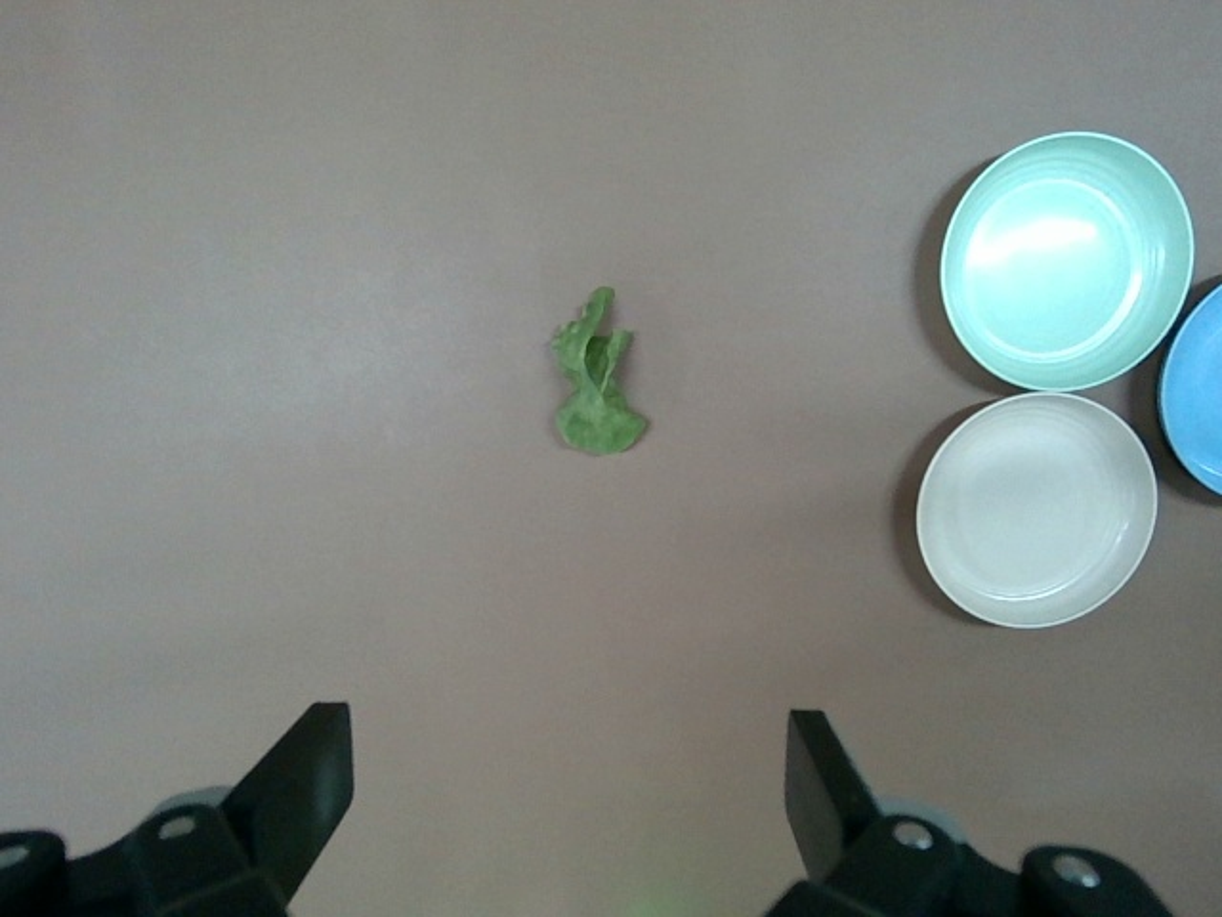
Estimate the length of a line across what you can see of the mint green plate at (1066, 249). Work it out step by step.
Actual size ≈ 19.8 cm
Edges: (1067, 134), (1067, 390)
Size in pixels = 390 − 134 = 256 px
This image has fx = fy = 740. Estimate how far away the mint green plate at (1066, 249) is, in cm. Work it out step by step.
Depth = focal length × actual size ÷ size in pixels = 740 × 19.8 ÷ 256 = 57.2 cm
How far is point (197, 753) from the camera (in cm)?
65.8
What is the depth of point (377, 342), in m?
0.609
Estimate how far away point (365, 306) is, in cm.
60.4
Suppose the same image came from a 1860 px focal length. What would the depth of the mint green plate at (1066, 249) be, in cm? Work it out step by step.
Depth = focal length × actual size ÷ size in pixels = 1860 × 19.8 ÷ 256 = 143.9 cm
